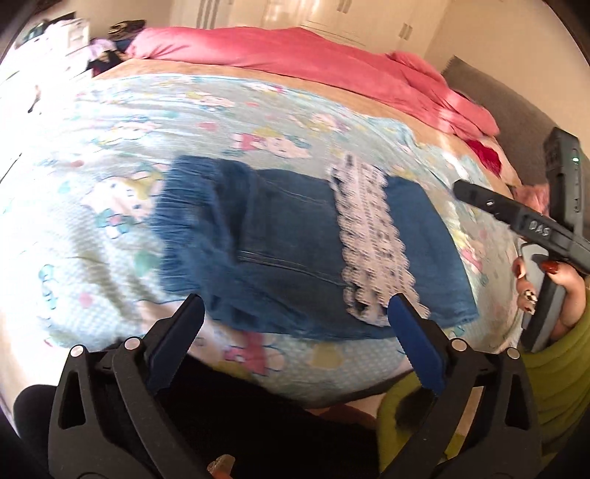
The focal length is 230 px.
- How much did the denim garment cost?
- Can't tell from the photo.
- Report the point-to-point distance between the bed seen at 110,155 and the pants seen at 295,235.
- 10.7 inches
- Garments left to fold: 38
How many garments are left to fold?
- There are 38 garments left to fold.
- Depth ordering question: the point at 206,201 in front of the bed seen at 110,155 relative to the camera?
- Yes
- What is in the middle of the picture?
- A folded denim garment with lace trim
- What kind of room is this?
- A bedroom
